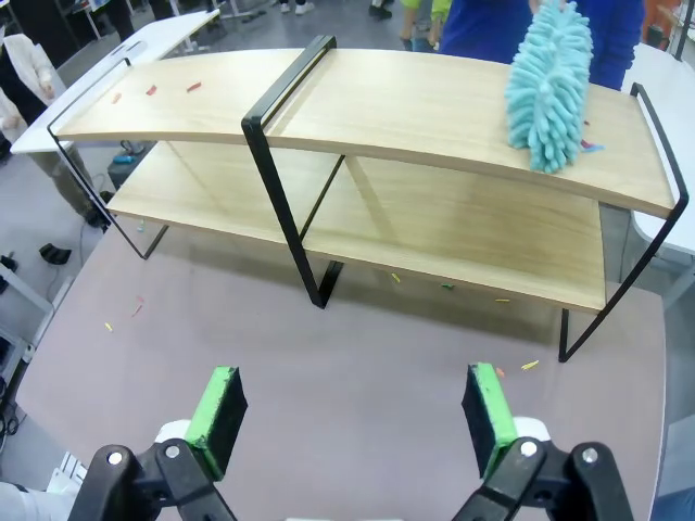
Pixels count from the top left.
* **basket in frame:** false
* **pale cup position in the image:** not in view
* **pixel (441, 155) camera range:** 31.5 centimetres
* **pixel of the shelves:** (413, 109)
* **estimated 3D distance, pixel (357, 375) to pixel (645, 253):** 41.9 centimetres
